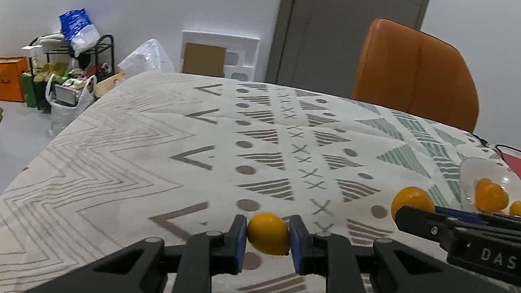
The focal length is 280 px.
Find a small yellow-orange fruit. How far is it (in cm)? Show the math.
Location: (268, 231)
Opposite edges: (268, 212), (268, 254)
Apparent size = 254 - 212 = 42 px
Real size ≈ 2.1 cm
Depth = focal length × real size / apparent size = 280 × 2.1 / 42 = 14.0 cm
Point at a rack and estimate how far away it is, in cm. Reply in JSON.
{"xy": [105, 48], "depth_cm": 138.2}
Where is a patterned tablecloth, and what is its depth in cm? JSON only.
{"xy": [160, 149], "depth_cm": 26.4}
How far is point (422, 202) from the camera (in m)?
0.188
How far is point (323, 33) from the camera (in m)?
1.494
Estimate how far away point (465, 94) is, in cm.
68.9
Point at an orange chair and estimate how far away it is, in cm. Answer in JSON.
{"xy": [414, 75], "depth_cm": 70.3}
